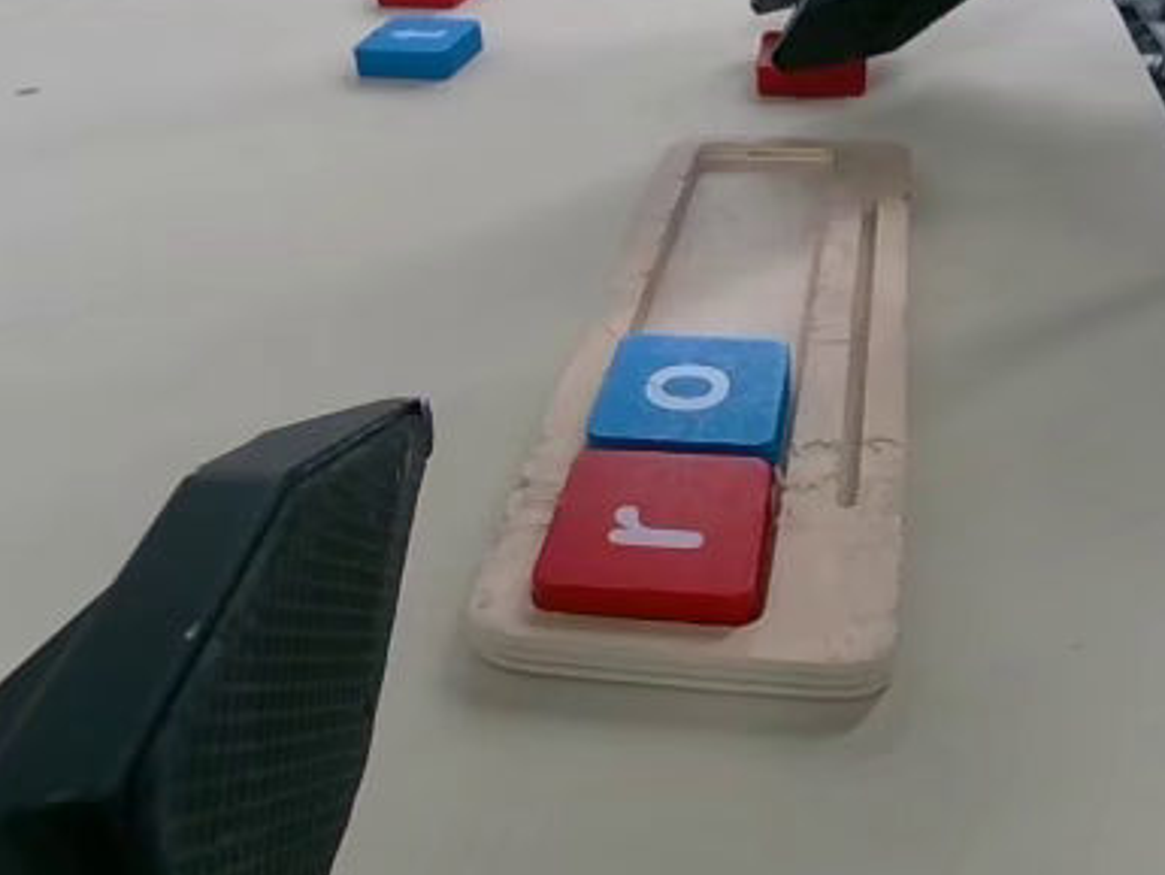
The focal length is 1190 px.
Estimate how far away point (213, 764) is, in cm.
6.2
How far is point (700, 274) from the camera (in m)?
0.241
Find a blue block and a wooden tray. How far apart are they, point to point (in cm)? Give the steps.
Blue block: at (676, 395), depth ≈ 19.1 cm
Wooden tray: at (764, 237), depth ≈ 25.2 cm
Gap across the image ≈ 3.6 cm
Depth gap = 25.2 − 19.1 = 6.1 cm
Distance = √(gap across the image² + depth gap²) = √(3.6² + 6.1²) = 7.1 cm
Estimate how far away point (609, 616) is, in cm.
15.9
